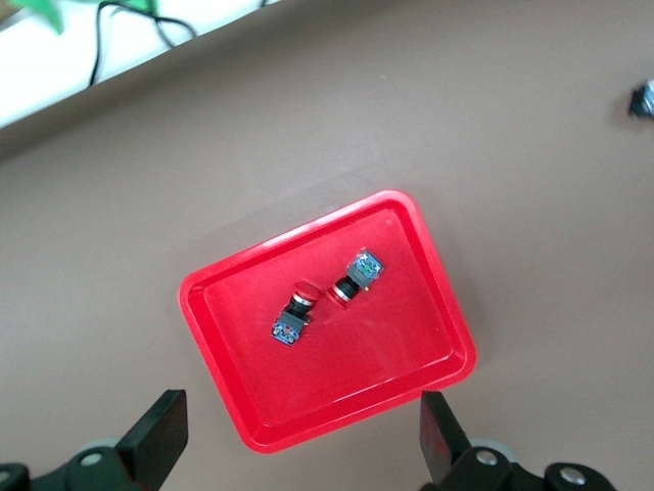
Question: What's the depth of the spot at (366,134) in this frame?
[A] 1076 millimeters [B] 508 millimeters
Answer: [B] 508 millimeters

Question: What's the depth of the spot at (126,284) in this frame?
[A] 808 millimeters [B] 541 millimeters
Answer: [B] 541 millimeters

Question: What's the depth of the spot at (451,61) in this frame?
[A] 3940 millimeters [B] 988 millimeters [C] 1973 millimeters [D] 495 millimeters
Answer: [D] 495 millimeters

